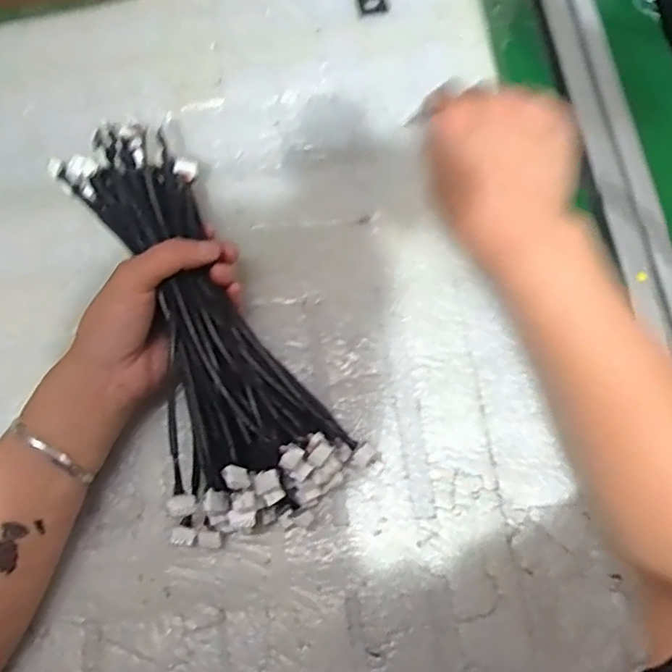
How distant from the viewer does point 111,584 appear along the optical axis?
13.85 inches

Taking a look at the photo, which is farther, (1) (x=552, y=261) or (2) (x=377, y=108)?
(2) (x=377, y=108)

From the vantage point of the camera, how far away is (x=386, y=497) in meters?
0.36

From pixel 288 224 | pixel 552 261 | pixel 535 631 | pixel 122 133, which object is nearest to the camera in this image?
pixel 552 261

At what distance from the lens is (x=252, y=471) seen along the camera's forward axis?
0.33m

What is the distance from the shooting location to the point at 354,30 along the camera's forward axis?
480 mm

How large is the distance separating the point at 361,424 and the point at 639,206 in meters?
0.27

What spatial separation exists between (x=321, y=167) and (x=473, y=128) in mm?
141

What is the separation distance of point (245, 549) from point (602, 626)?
216 millimetres

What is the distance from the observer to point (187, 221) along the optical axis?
378mm

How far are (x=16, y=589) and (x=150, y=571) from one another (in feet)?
0.24

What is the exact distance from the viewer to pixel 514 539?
1.163 ft

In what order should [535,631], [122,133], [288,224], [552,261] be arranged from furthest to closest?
[288,224] > [122,133] > [535,631] > [552,261]

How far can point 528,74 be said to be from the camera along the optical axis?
465 mm

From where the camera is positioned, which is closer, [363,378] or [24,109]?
[363,378]

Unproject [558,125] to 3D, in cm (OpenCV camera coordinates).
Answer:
(11.9, -11.2, 31.0)

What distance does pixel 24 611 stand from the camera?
0.33m

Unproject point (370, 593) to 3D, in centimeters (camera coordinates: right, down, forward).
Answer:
(2.1, 15.4, 34.7)

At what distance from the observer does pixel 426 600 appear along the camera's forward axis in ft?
1.13

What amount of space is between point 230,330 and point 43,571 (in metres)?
0.17

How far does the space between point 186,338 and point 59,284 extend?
13.1cm

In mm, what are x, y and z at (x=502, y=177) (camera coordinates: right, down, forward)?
(88, -84, 306)

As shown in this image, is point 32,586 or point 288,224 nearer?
point 32,586
